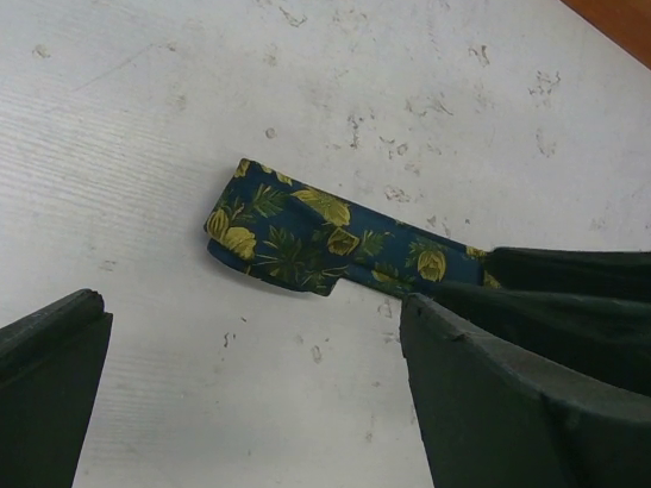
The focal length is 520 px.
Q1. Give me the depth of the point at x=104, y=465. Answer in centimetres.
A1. 27.6 centimetres

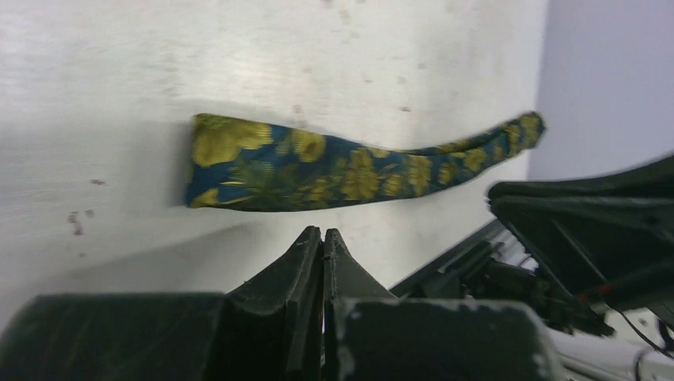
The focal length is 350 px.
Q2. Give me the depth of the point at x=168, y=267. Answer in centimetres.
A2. 14.9 centimetres

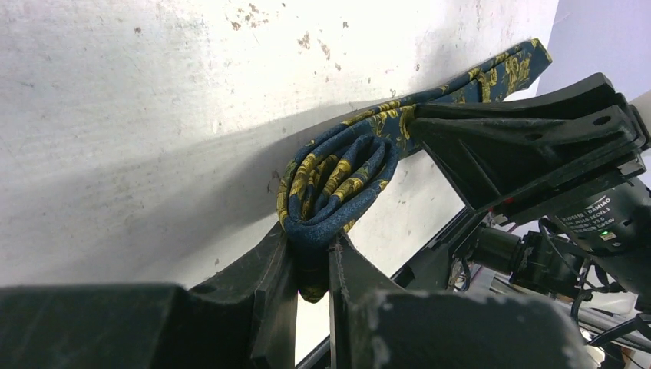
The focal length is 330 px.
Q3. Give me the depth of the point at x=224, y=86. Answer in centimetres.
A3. 13.8 centimetres

